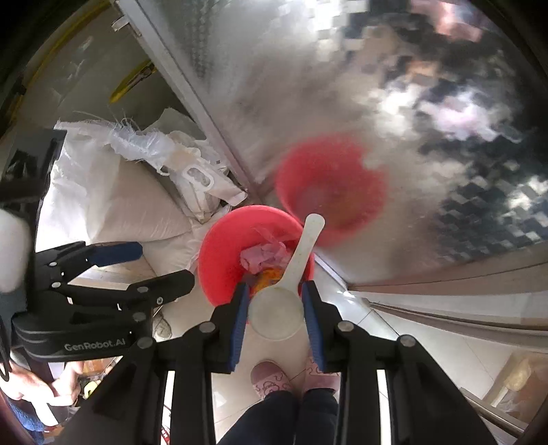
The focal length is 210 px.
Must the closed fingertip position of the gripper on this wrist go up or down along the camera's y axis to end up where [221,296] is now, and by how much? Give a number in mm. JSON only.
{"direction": "down", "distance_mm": 91}

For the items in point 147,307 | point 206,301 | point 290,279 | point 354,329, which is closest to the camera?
point 354,329

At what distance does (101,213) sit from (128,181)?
0.281 ft

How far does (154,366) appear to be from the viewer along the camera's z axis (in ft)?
0.18

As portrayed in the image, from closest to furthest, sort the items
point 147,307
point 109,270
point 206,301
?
point 147,307 → point 109,270 → point 206,301

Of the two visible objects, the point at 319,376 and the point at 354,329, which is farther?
the point at 319,376

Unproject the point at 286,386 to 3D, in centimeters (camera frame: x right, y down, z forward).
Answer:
(2.9, 41.9, 45.7)

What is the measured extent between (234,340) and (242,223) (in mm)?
345

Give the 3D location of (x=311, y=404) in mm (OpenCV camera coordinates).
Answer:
(86, 407, 366)

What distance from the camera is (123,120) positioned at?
0.802ft

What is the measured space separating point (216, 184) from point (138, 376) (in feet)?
1.34

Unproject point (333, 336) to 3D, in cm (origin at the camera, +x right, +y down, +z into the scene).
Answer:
(2.3, 4.1, 7.3)

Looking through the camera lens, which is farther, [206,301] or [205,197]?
[206,301]

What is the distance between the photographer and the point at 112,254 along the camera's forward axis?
0.14 meters

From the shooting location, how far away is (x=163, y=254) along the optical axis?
475 millimetres

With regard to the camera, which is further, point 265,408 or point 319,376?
point 319,376

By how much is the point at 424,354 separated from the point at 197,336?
0.09 meters

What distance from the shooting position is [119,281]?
1.110 feet

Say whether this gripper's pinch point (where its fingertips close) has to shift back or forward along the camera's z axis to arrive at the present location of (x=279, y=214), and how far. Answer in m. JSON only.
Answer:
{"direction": "forward", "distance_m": 0.229}

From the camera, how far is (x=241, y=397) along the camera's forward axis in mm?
486

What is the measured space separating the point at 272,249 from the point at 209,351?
437 millimetres

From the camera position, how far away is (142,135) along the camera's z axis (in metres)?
0.25

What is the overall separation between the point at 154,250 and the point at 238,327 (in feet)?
1.61

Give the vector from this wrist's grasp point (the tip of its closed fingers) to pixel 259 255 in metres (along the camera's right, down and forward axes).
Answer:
(-0.039, 0.018, 0.377)

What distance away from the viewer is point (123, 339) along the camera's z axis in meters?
0.07

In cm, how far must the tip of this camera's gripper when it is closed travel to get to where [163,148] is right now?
29.5

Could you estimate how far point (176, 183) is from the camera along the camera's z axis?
0.42m
